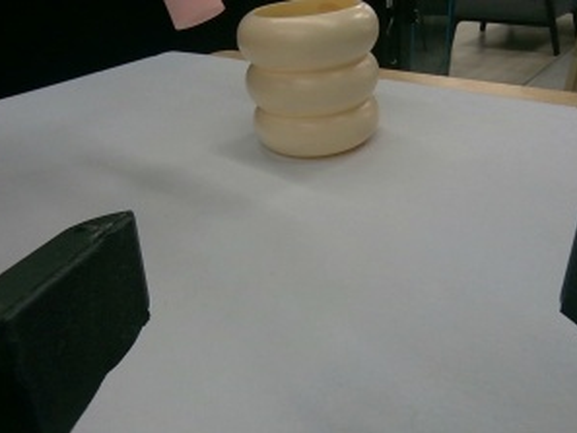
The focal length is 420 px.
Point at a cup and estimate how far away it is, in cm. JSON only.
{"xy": [311, 78], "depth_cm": 29.0}
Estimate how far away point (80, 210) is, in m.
0.291
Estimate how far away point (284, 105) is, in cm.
30.2
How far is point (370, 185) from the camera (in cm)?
28.6
